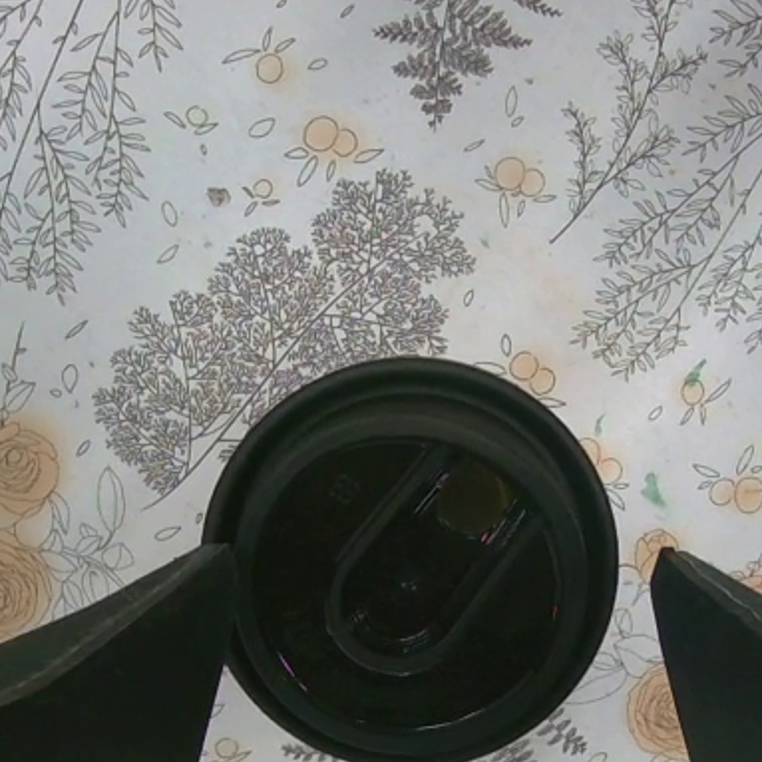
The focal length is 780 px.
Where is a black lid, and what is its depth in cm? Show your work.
Position in the image: (416, 520)
Edge pixels: (376, 363), (453, 760)
Apparent size = √((453 − 376)² + (760 − 363)²) = 404 px
Real size ≈ 8.5 cm
Distance = focal length × real size ÷ apparent size = 780 × 8.5 ÷ 404 = 16.4 cm
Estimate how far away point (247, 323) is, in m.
0.246
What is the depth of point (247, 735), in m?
0.264
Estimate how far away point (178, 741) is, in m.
0.121
